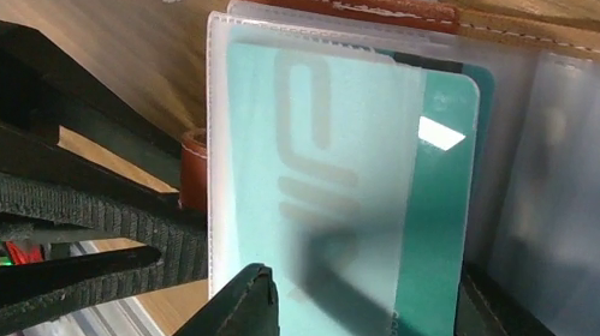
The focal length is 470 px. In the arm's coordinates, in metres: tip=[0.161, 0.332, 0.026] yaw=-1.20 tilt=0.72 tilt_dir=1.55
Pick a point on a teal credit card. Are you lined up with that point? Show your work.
Teal credit card: at (352, 149)
Where the gripper would land, going straight down: (361, 289)
Gap right in the picture ≈ 0.002 m
Gap up in the picture ≈ 0.030 m
Picture right, in the arm's axes = (cos(yaw), sin(yaw)) = (cos(-1.20), sin(-1.20)) = (0.362, -0.932)
Picture up, in the arm's axes = (-sin(yaw), cos(yaw)) = (0.932, 0.362)
Move = gap right × picture right + gap up × picture up = 0.002 × (0.362, -0.932) + 0.030 × (0.932, 0.362) = (0.029, 0.009) m
Target = tip + move = (0.161, 0.332) + (0.029, 0.009) = (0.190, 0.341) m
Length of the move = √(0.029² + 0.009²) = 0.030 m
Lined up (within 0.02 m)? 0.030 ≥ 0.02, so no
